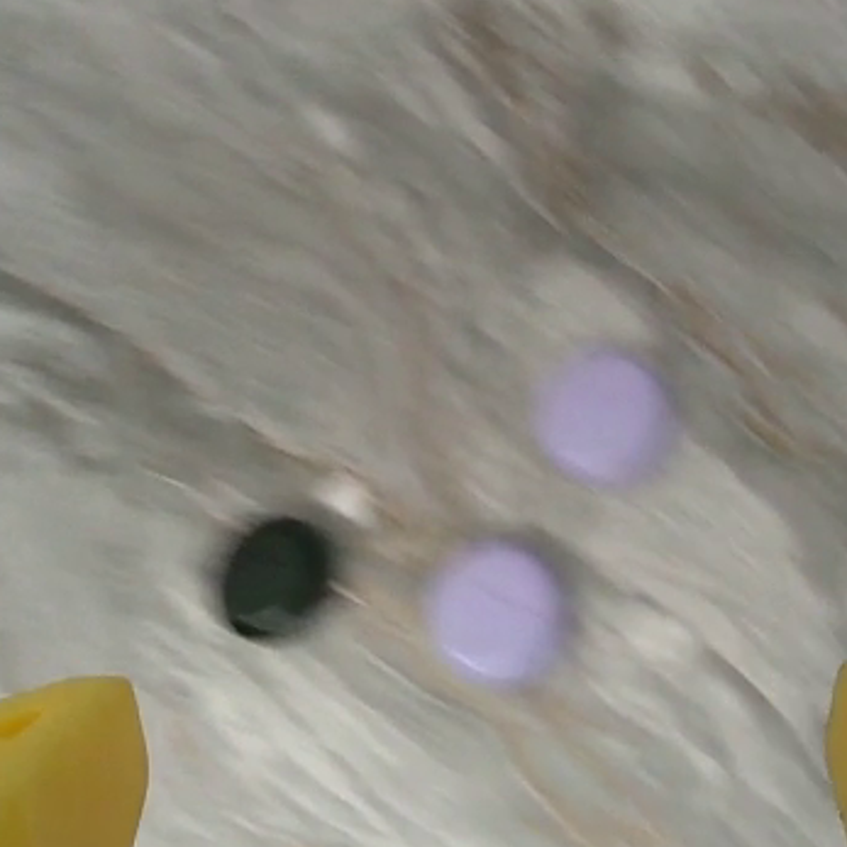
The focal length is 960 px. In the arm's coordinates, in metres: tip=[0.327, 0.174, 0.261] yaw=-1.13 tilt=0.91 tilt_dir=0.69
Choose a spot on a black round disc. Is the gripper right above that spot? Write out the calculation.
Black round disc: at (279, 572)
Where the gripper would land: (719, 756)
Offset right in the picture: about -0.152 m
Offset up in the picture: about 0.067 m
Picture right, in the arm's axes = (cos(yaw), sin(yaw)) = (cos(-1.13), sin(-1.13)) = (0.427, -0.904)
Picture up, in the arm's axes = (-sin(yaw), cos(yaw)) = (0.904, 0.427)
Move = offset right * picture right + offset up * picture up = -0.152 * (0.427, -0.904) + 0.067 * (0.904, 0.427) = (-0.004, 0.166) m
Goal = tip + move = (0.327, 0.174) + (-0.004, 0.166) = (0.323, 0.340) m
Distance to move = sqrt((-0.004)^2 + 0.166^2) = 0.166 m
Lined up (within 0.02 m)? 0.166 >= 0.02, so no
